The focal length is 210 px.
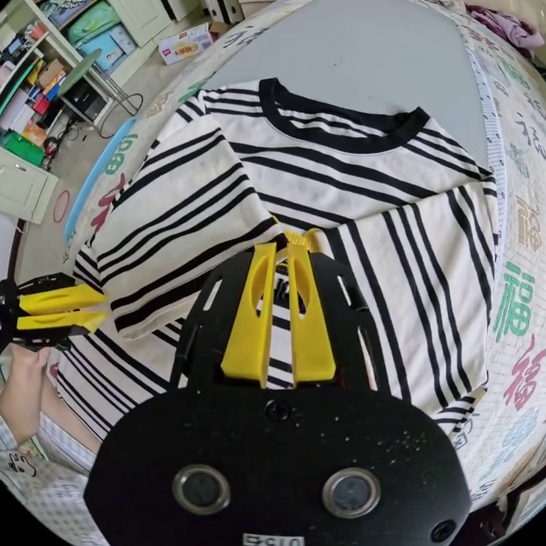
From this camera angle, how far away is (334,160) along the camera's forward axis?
0.758ft

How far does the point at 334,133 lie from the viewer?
0.769 ft

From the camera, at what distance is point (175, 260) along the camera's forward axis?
0.245 meters

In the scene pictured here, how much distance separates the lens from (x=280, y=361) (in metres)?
0.219

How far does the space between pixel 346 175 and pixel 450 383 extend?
0.988ft

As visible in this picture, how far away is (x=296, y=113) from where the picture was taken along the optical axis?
24.7cm

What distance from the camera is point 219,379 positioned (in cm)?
6.3

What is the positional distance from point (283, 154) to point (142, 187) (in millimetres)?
217

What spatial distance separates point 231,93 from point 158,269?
0.300 metres

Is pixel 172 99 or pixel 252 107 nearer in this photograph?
pixel 252 107

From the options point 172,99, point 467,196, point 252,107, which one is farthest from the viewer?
point 172,99

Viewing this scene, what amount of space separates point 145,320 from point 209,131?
278 millimetres

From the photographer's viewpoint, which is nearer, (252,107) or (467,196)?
(467,196)

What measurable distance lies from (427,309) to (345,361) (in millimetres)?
209

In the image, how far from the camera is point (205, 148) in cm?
25.7

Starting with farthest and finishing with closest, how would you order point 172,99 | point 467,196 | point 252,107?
point 172,99
point 252,107
point 467,196

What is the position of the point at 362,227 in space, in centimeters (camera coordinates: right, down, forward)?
(10.2, -5.1, 21.8)

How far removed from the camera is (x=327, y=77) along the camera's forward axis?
0.824 feet

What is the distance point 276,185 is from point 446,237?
22.6cm

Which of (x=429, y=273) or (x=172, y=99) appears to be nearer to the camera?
(x=429, y=273)

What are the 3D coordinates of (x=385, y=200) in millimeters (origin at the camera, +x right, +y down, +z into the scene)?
(135, -85, 218)

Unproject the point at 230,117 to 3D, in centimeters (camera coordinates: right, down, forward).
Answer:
(-6.9, -23.3, 25.9)

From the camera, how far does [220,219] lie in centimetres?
24.3
